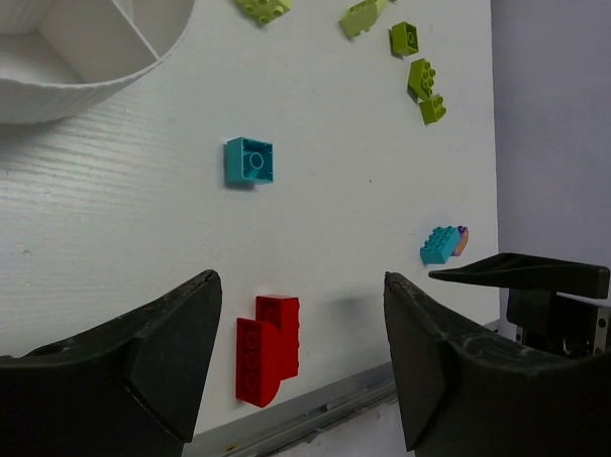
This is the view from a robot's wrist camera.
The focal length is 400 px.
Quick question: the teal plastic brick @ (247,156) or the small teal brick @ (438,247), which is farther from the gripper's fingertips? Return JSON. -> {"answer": "small teal brick"}
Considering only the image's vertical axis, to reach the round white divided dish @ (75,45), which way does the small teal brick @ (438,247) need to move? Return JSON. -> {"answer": "up"}
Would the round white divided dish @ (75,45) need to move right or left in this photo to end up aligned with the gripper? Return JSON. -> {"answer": "right"}
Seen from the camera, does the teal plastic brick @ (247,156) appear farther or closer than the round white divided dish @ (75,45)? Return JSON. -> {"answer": "farther"}
